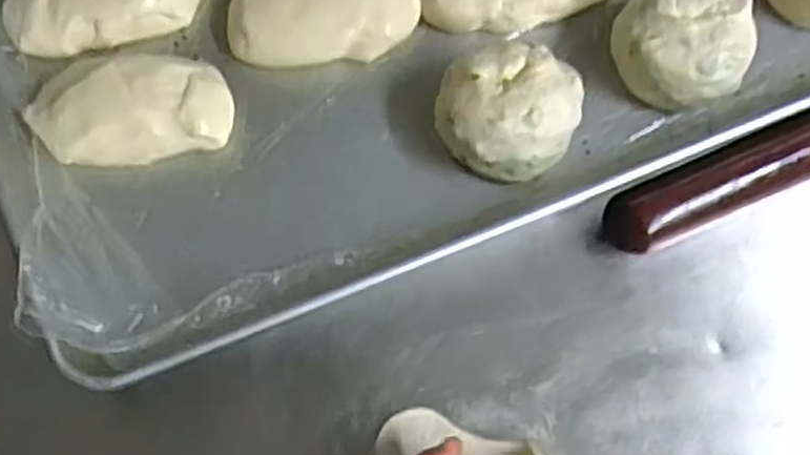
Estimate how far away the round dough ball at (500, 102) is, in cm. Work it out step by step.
Endpoints: (434, 109), (582, 109)
Actual size ~ 8.8 cm
Size in pixels = 582 - 434 = 148 px
Focal length ~ 840 px
Depth = focal length * actual size / size in pixels = 840 * 8.8 / 148 = 49.9 cm
